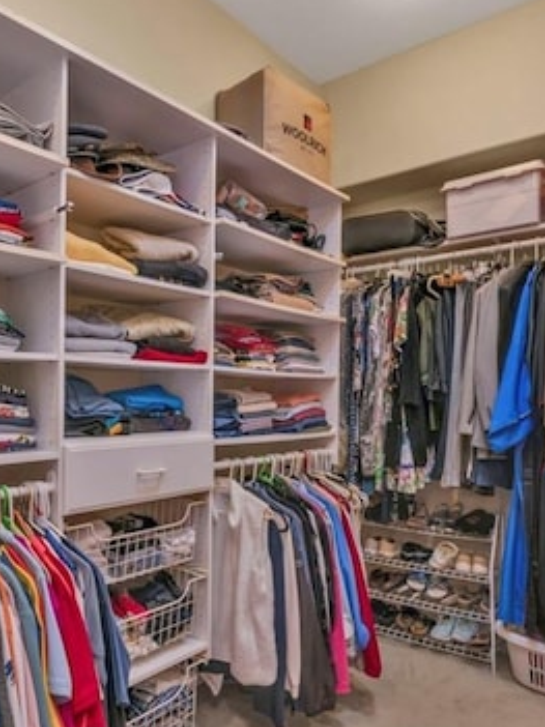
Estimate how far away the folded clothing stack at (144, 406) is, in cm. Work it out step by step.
Edges: (107, 394), (188, 428)
Physical size ~ 29.3 cm
Size in the image = sqrt((188 - 107)**2 + (428 - 394)**2) = 88 px
Focal length ~ 560 px
Distance from the camera = focal length * physical size / size in the image = 560 * 29.3 / 88 = 186.5 cm
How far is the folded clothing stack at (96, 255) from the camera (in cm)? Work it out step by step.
Edges: (64, 242), (136, 273)
Physical size ~ 22.9 cm
Size in the image = sqrt((136 - 64)**2 + (273 - 242)**2) = 78 px
Distance from the camera = focal length * physical size / size in the image = 560 * 22.9 / 78 = 164.4 cm
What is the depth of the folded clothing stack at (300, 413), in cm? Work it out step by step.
Edges: (273, 420), (327, 420)
Physical size ~ 24.0 cm
Size in the image = 327 - 273 = 54 px
Distance from the camera = focal length * physical size / size in the image = 560 * 24.0 / 54 = 248.9 cm
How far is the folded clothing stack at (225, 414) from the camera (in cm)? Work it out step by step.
Edges: (227, 392), (226, 437)
Physical size ~ 17.6 cm
Size in the image = sqrt((227 - 226)**2 + (437 - 392)**2) = 45 px
Distance from the camera = focal length * physical size / size in the image = 560 * 17.6 / 45 = 219.0 cm
